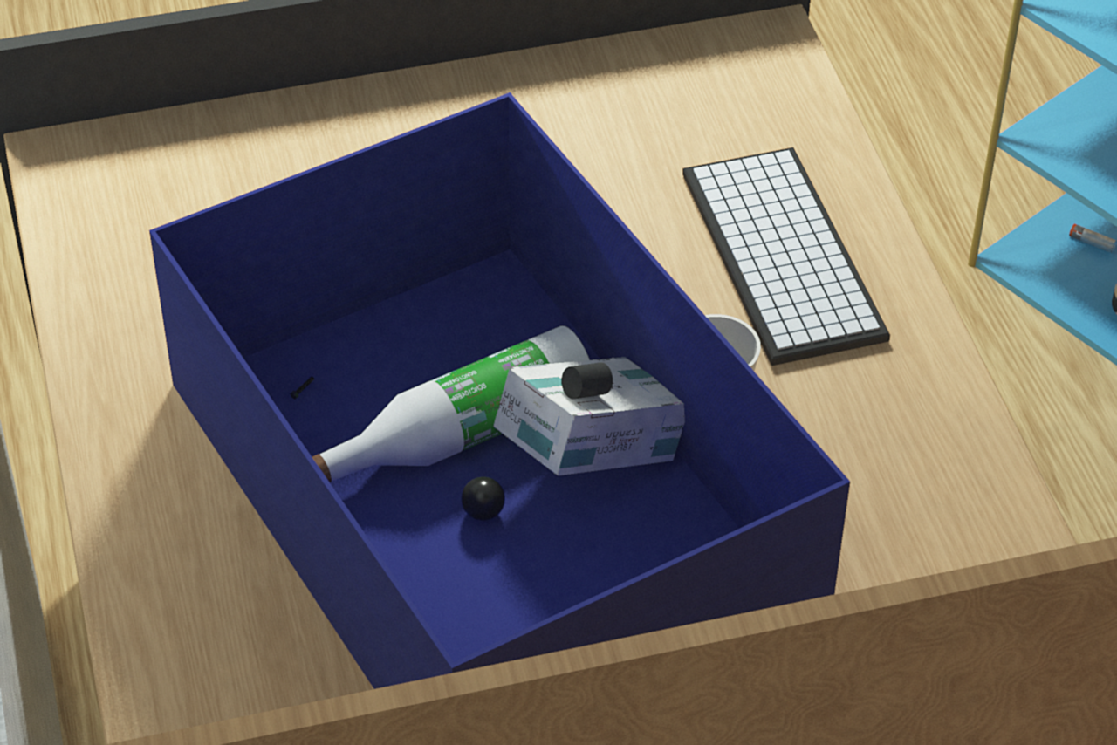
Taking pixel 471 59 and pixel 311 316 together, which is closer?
pixel 311 316

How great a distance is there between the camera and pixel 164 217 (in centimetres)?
278.0

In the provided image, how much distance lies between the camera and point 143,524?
2.487 m

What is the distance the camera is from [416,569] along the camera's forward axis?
244.8 cm

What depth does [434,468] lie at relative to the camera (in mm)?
2535

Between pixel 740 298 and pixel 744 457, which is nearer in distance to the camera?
pixel 744 457

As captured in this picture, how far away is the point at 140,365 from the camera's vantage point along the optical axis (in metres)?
2.630

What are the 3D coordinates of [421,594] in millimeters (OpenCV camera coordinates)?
(-130, 211, 2427)

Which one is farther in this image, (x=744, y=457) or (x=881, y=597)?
(x=744, y=457)

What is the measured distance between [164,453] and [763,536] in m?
0.660

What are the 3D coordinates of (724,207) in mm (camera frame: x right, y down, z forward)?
(181, -180, 2773)

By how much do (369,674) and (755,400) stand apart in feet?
1.428

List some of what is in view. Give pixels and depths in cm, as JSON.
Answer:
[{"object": "ball", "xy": [483, 498], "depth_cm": 245.9}, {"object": "box", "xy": [590, 422], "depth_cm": 241.4}]

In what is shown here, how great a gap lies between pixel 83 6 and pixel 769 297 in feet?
6.551

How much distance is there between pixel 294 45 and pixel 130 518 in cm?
65.7

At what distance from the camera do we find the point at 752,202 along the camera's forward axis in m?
2.778

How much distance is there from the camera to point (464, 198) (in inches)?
104.49

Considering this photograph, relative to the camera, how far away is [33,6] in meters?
4.307
